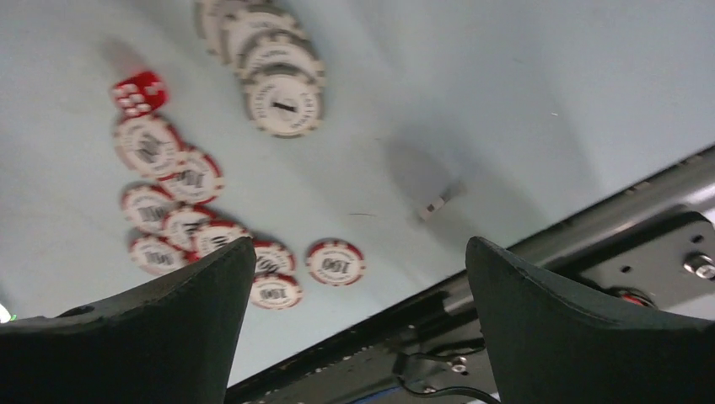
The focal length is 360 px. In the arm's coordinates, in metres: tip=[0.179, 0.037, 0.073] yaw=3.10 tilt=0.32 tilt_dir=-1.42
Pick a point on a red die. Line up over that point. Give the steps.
Red die: pixel (140, 94)
Where the gripper would land: (367, 167)
Error right in the picture ≈ -0.107 m
Error up in the picture ≈ 0.048 m
Picture right, in the arm's axes = (cos(yaw), sin(yaw)) = (cos(3.10), sin(3.10)) = (-0.999, 0.042)
Picture up, in the arm's axes = (-sin(yaw), cos(yaw)) = (-0.042, -0.999)
Move = error right × picture right + error up × picture up = -0.107 × (-0.999, 0.042) + 0.048 × (-0.042, -0.999) = (0.105, -0.052) m
Goal = tip + move = (0.179, 0.037) + (0.105, -0.052) = (0.284, -0.015) m
Length of the move = √(0.105² + (-0.052)²) = 0.117 m
Lined up before the move (within 0.02 m)? 0.117 ≥ 0.02, so no
